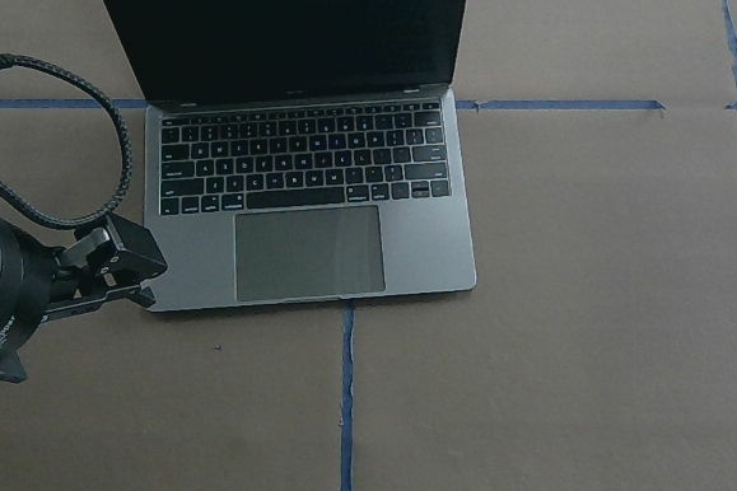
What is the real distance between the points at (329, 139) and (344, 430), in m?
0.278
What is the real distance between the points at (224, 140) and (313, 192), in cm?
10.3
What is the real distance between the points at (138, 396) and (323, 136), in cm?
29.8
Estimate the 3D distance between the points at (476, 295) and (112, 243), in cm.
43.7
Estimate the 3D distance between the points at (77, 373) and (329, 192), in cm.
28.3
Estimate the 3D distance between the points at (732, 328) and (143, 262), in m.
0.571
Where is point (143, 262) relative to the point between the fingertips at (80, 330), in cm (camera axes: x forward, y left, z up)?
-6.7, -5.6, 4.6
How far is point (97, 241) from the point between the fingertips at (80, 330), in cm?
11.8
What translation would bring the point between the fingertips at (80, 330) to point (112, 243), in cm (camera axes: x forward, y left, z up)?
-9.4, -4.7, 5.8
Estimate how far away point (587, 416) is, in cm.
79.1
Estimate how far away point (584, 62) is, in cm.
92.2
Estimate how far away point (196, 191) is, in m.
0.855
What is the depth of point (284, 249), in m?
0.830
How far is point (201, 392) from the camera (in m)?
0.794
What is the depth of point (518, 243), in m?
0.851
